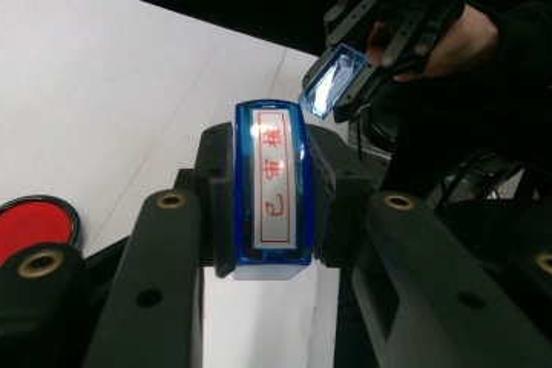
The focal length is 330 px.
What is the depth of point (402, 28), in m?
0.221
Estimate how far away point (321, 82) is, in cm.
22.2
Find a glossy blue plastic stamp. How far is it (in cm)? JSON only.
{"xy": [273, 207], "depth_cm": 9.5}
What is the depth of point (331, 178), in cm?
8.4
